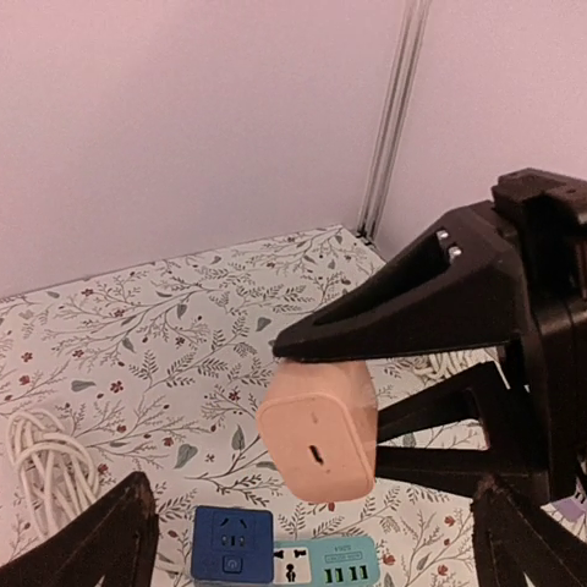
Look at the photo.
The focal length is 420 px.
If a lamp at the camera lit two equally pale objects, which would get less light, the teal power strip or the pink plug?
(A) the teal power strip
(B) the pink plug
(A) the teal power strip
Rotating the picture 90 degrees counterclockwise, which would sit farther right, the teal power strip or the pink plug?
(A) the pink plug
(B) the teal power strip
(B) the teal power strip
